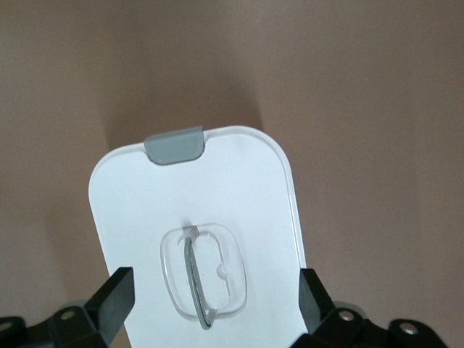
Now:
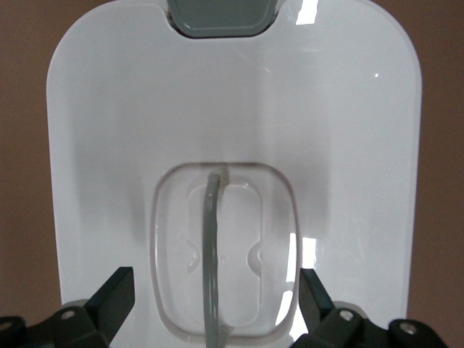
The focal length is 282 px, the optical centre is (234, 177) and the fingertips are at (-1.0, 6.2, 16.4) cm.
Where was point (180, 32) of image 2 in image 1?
[156, 163]
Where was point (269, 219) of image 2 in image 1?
[224, 250]
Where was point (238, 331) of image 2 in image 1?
[220, 311]
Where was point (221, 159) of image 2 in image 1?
[192, 224]
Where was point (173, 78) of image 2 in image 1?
[157, 187]
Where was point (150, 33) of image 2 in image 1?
[140, 166]
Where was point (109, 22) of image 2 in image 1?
[116, 164]
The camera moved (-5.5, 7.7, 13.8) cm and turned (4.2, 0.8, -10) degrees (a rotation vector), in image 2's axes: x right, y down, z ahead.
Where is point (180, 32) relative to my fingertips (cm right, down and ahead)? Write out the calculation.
Same point in image 1: (156, 163)
Lens distortion: small
With the camera's turn undone = (156, 163) rotated by (-4.2, -0.8, 10) degrees = (154, 170)
Shift in y = 170 − 32 = 138 px
Pixels from centre = 170 − 177 = -7 px
Depth = (focal length × move down − pixels from centre × move ahead) ÷ shift = (282 × 7.7 − (-7) × 13.8) ÷ 138 = (2171.4 − (-96.6)) ÷ 138 = 2268 ÷ 138 = 16.4 cm
Right of the camera = (x − centre x) × depth ÷ focal length = (180 − 234) × 16.4 ÷ 282 = -3.1 cm
Down from the camera = (y − centre y) × depth ÷ focal length = (32 − 177) × 16.4 ÷ 282 = -8.4 cm
Offset = (right, down, depth) − fingertips = (-3.1, -8.4, 16.4) − (-1.0, 6.2, 16.4) = (-2.1, -14.6, 0.0) cm
Would the fingertips close on that exact spot? no
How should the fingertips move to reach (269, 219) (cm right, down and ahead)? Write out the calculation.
Same point in image 1: (224, 250)
Lens distortion: small
With the camera's turn undone = (224, 250) rotated by (-4.2, -0.8, 10) degrees = (205, 269)
Shift in x = 205 − 269 = -64 px
Pixels from centre = 205 − 234 = -29 px
Depth = (focal length × move right − pixels from centre × move ahead) ÷ shift = (282 × (-5.5) − (-29) × 13.8) ÷ (-64) = (-1551 − (-400.2)) ÷ (-64) = -1150.8 ÷ (-64) = 18.0 cm
Right of the camera = (x − centre x) × depth ÷ focal length = (269 − 234) × 18.0 ÷ 282 = 2.2 cm
Down from the camera = (y − centre y) × depth ÷ focal length = (219 − 177) × 18.0 ÷ 282 = 2.7 cm
Offset = (right, down, depth) − fingertips = (2.2, 2.7, 18.0) − (-1.0, 6.2, 16.4) = (3.2, -3.5, 1.6) cm
Would the fingertips close on that exact spot? no
